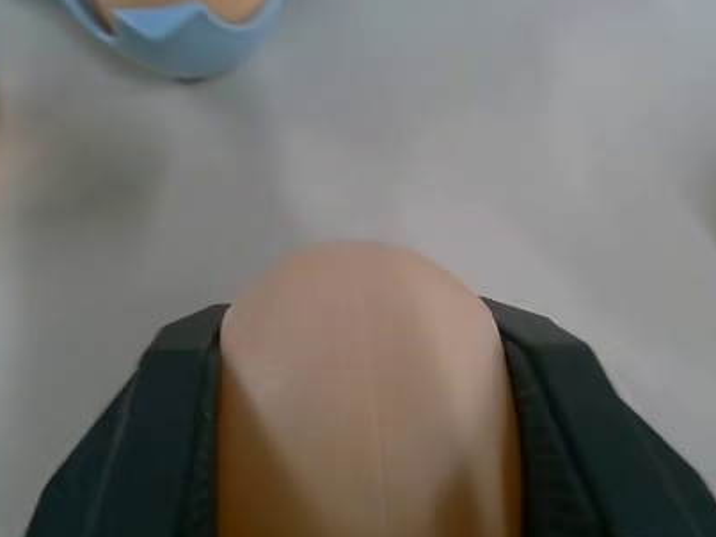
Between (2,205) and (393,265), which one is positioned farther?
(2,205)

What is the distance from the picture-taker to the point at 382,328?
0.248 feet

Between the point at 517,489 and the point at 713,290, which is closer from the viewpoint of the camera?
the point at 517,489

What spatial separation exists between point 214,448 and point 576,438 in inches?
1.40

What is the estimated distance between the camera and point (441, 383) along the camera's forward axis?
73mm

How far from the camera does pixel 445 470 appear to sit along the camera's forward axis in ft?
0.229

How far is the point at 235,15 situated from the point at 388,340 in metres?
0.093

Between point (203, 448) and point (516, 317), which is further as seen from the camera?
point (516, 317)

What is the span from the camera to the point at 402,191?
0.475ft

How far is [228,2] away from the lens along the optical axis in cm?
13.8

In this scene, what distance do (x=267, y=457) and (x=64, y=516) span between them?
0.066 ft

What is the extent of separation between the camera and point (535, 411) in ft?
0.232

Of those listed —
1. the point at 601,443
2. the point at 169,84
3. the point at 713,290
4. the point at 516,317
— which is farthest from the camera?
the point at 169,84

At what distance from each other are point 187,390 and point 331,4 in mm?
136

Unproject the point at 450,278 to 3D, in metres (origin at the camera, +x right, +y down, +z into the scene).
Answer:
(0.011, 0.001, 0.085)

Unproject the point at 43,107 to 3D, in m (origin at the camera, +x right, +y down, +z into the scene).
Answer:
(-0.078, -0.040, 0.169)

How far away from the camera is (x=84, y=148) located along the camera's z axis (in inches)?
6.31

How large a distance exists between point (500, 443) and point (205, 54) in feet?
0.354

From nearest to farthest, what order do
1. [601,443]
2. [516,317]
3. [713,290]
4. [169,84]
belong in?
1. [601,443]
2. [516,317]
3. [713,290]
4. [169,84]

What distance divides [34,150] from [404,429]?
0.130 m

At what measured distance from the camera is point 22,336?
13.3cm

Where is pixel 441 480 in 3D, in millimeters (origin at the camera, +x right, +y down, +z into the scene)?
(8, 21, 69)

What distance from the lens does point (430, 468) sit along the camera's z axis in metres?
0.069
